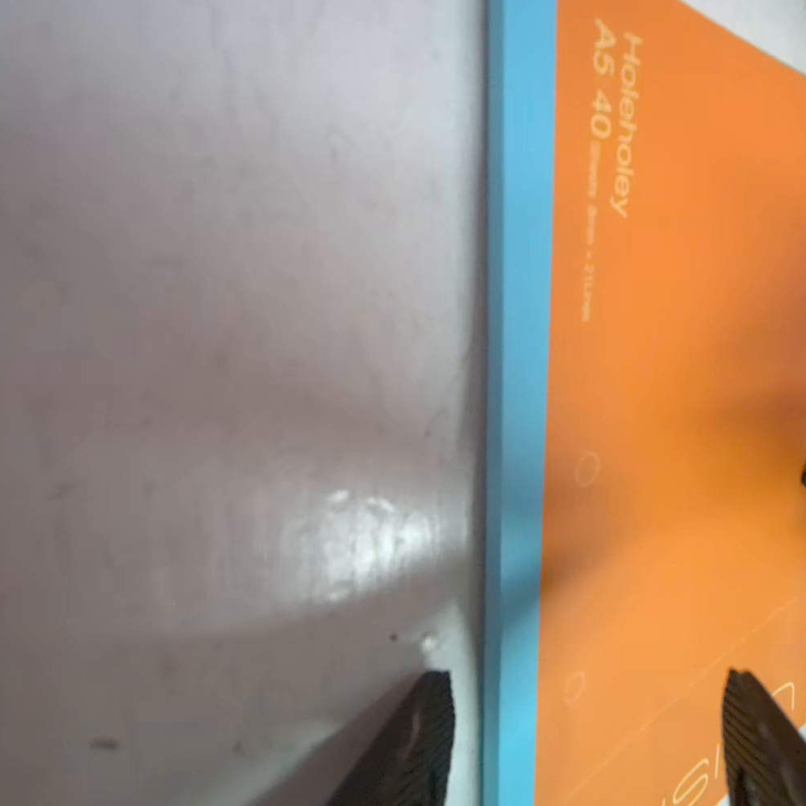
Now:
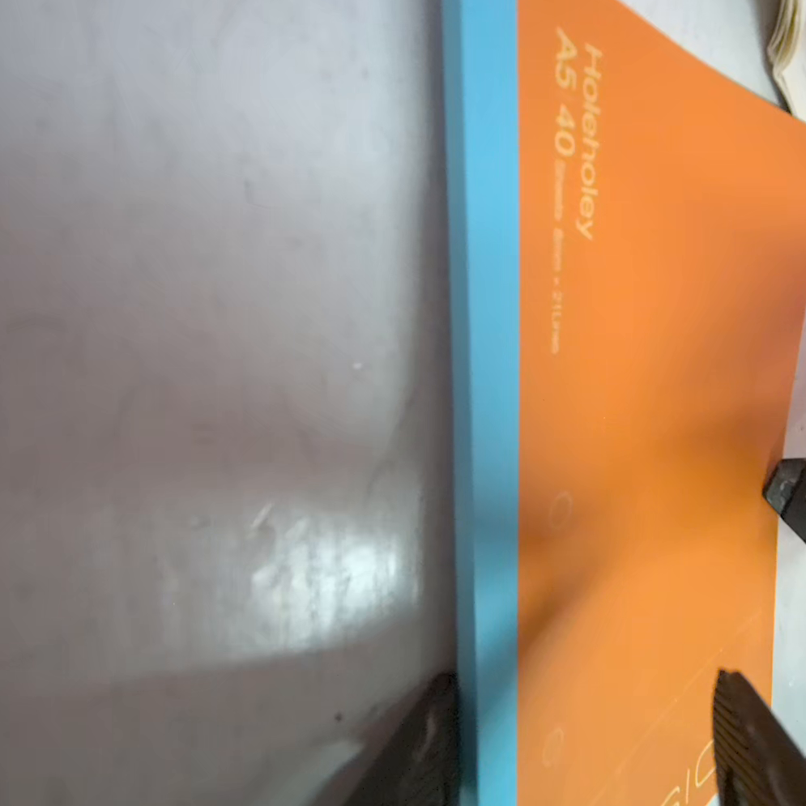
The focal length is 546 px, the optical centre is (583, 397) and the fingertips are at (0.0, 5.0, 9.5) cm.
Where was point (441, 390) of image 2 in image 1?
[481, 347]
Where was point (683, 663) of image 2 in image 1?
[714, 637]
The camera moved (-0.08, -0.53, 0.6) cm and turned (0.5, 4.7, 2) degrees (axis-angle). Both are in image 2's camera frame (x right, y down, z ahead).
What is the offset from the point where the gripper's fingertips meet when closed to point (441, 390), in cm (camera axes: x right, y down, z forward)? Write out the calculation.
Match in image 1: (481, 347)
Lens distortion: small, but non-square pixels can throw off triangulation
Depth ≈ 8.6 cm
Right of the camera = (x - centre x) × depth / focal length = (441 - 583) × 8.6 / 546 = -2.2 cm
Down from the camera = (y - centre y) × depth / focal length = (390 - 397) × 8.6 / 546 = -0.1 cm
Offset = (right, down, depth) - fingertips = (-2.2, -0.1, 8.6) - (0.0, 5.0, 9.5) = (-2.2, -5.1, -0.9) cm
Between the fingers? no
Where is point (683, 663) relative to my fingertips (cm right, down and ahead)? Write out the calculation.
Match in image 1: (714, 637)
Lens distortion: small
With the camera's turn undone = (714, 637) rotated by (-0.5, -4.7, -2) degrees = (676, 635)
Shift in y = 635 - 663 = -28 px
Pixels from centre = 635 - 397 = 238 px
Depth = (focal length × move down - pixels from centre × move ahead) / shift = (546 × (-0.53) - 238 × 0.6) / (-28) = (-289.38 - 142.8) / (-28) = -432.18 / (-28) = 15.4 cm
Right of the camera ≈ 2.8 cm
Down from the camera ≈ 7.1 cm
Offset = (right, down, depth) - fingertips = (2.8, 7.1, 15.4) - (0.0, 5.0, 9.5) = (2.8, 2.1, 5.9) cm
Between the fingers? no
